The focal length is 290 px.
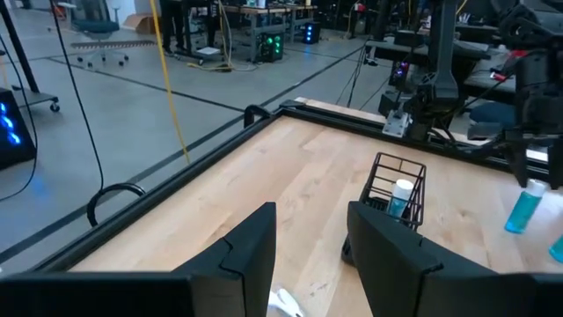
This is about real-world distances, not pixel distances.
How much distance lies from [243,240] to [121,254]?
14.16 inches

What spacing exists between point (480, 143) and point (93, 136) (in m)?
2.547

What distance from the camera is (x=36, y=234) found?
4.570ft

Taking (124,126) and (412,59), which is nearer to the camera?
(412,59)

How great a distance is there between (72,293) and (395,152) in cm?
68.5

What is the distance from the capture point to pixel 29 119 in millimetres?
2391

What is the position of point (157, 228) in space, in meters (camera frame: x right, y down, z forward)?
(-0.179, 0.096, 0.402)

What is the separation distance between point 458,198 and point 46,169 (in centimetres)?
230.7

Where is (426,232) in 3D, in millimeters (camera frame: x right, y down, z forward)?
(223, 111, 442)

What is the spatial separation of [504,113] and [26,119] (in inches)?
141.88

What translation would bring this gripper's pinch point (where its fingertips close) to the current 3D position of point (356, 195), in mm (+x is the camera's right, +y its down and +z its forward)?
(120, 42, 399)

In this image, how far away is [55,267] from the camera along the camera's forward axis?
1.057 ft

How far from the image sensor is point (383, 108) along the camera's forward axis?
3059 millimetres

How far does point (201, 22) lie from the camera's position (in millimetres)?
4691

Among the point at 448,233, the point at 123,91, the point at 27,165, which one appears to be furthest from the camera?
the point at 123,91

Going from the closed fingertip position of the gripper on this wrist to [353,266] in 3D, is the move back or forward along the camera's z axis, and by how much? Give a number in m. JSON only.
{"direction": "forward", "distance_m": 0.266}

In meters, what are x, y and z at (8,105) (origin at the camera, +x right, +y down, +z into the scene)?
(-1.737, -0.352, 1.776)

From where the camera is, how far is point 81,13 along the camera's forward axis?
3795 millimetres

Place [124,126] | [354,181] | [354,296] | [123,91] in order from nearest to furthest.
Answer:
[354,296] → [354,181] → [124,126] → [123,91]

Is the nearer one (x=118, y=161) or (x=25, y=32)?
(x=118, y=161)

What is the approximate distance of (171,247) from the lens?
37.2 cm

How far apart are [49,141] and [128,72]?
1915mm

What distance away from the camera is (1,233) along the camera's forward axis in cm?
138.3

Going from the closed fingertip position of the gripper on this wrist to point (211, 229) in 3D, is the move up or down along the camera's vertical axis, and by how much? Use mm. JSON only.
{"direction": "down", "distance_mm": 80}

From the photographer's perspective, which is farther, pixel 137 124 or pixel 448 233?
pixel 137 124

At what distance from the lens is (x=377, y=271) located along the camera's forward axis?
80 millimetres

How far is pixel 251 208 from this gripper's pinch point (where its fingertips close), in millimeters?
358
